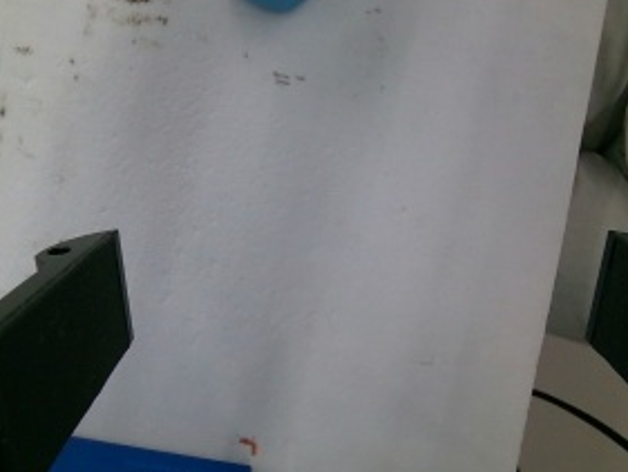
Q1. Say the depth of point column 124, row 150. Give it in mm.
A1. 240 mm

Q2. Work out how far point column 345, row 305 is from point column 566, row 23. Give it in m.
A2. 0.188 m

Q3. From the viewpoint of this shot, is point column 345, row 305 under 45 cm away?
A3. yes

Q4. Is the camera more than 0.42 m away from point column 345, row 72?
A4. no

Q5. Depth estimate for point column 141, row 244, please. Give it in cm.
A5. 24.2 cm

